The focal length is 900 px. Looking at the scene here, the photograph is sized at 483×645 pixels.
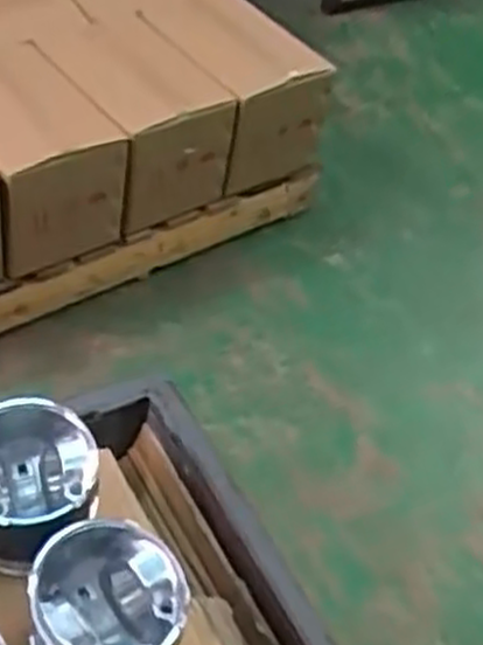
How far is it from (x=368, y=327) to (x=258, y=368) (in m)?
0.25

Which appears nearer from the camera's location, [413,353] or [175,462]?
[175,462]

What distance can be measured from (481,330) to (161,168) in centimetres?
68.9

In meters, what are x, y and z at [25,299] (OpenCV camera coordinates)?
(-0.382, -0.040, 1.553)

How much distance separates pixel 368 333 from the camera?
69.00 inches

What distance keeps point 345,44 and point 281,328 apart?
0.95m

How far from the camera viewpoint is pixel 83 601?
0.57 metres

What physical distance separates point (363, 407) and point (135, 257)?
0.50 meters

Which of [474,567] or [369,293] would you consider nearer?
[474,567]

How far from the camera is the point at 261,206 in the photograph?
5.913ft

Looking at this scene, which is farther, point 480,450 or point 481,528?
point 480,450

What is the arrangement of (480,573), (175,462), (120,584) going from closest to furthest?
(120,584)
(175,462)
(480,573)

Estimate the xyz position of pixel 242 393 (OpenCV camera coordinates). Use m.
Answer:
(-0.001, 0.124, 1.587)

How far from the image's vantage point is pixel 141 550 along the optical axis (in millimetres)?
558

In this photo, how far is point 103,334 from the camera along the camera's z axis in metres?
1.64

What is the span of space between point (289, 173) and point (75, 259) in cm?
47.1

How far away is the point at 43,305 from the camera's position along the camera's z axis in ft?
5.25

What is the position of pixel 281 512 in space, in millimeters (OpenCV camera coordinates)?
(61, 298, 1430)

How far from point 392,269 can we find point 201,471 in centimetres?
123.3

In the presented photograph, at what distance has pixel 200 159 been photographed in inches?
63.05

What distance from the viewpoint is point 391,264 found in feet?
6.10

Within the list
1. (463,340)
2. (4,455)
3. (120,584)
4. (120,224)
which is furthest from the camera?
(463,340)

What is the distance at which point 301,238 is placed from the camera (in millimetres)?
1863
